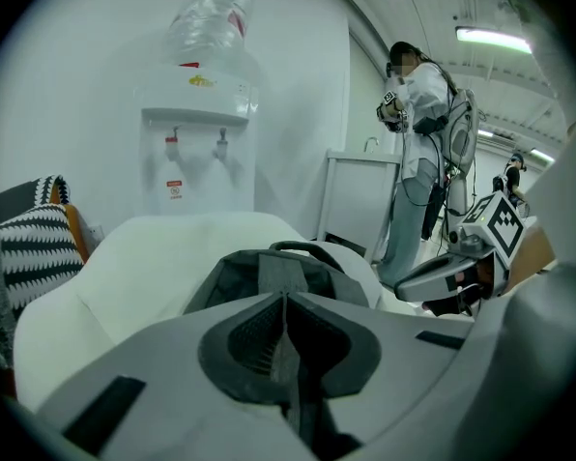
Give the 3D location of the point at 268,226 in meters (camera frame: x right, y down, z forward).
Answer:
(-0.044, -0.008, 0.316)

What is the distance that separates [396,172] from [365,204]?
26.7 cm

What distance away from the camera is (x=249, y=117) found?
29.7cm

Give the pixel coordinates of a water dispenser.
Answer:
(195, 124)

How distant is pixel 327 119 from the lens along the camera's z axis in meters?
0.831

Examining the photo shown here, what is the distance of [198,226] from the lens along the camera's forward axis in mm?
234

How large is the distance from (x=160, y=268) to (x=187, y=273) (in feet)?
0.137

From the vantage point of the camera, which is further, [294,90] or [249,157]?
[294,90]

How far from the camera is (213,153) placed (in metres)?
0.293

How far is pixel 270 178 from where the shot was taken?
74.8 cm

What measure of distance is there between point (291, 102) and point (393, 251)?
40.65 inches

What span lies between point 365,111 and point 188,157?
74.68 inches

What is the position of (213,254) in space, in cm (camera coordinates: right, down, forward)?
(-12.3, 4.1, 22.3)

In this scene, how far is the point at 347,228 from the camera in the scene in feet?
3.268

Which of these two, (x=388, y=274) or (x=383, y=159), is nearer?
(x=383, y=159)

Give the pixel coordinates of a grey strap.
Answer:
[294, 374]

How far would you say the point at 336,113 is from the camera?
0.863m

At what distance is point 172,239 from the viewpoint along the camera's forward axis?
0.199 m
